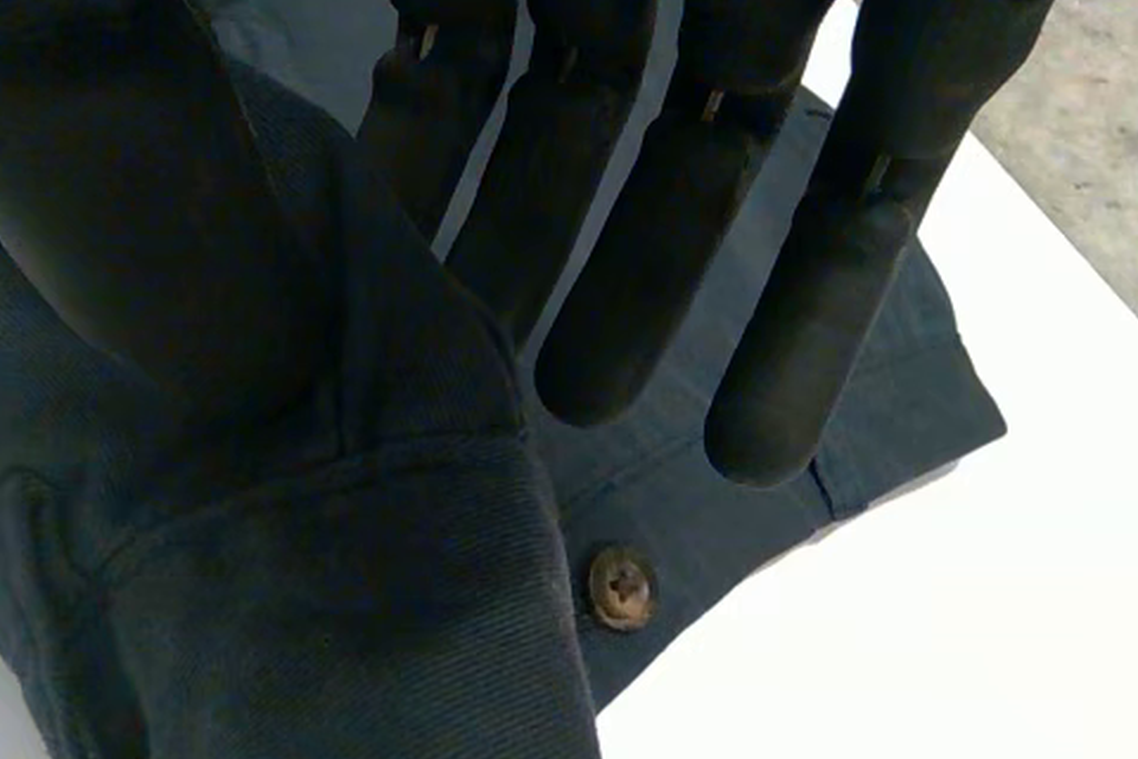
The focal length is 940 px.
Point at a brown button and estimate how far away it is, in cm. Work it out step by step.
Pixel: (617, 589)
Edges: (619, 549), (619, 629)
Apparent size = 629 − 549 = 80 px
True size ≈ 2.0 cm
Depth = focal length × true size ÷ apparent size = 940 × 2.0 ÷ 80 = 23.5 cm
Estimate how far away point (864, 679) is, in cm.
25.5
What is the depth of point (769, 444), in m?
0.126
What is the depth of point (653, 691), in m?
0.217
